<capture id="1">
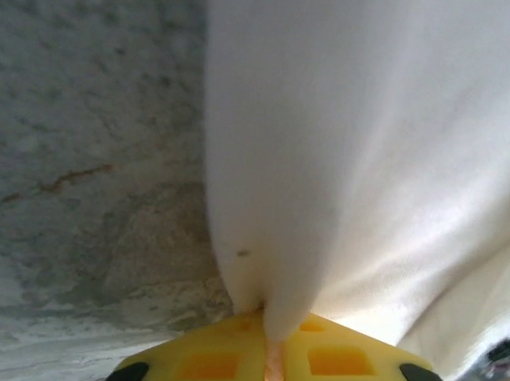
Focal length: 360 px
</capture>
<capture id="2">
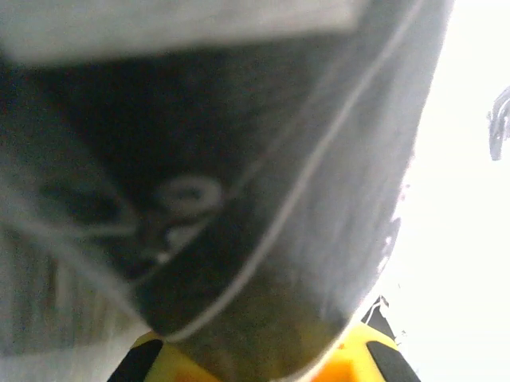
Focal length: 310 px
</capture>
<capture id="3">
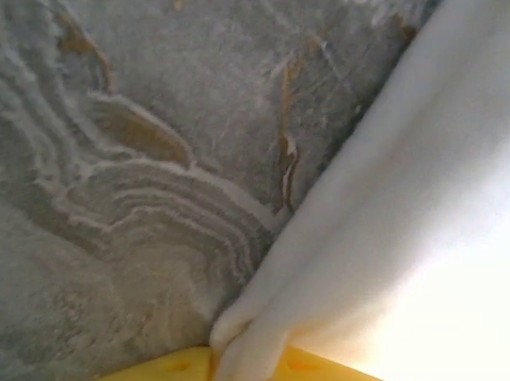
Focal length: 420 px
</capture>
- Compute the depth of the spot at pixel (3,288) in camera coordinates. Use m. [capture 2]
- It's 0.050 metres away.
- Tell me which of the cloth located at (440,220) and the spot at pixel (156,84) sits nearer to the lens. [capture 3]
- The spot at pixel (156,84), it seems.
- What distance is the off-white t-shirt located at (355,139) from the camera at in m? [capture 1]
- Looks like 0.059 metres.
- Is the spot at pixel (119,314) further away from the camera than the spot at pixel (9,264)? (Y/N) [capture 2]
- Y.
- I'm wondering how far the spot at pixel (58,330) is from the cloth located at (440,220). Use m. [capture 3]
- Approximately 0.067 metres.
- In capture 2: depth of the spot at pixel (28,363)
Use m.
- The spot at pixel (28,363) sits about 0.059 metres away.
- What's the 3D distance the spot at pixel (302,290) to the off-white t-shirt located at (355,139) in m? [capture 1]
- Around 0.041 metres, point to point.
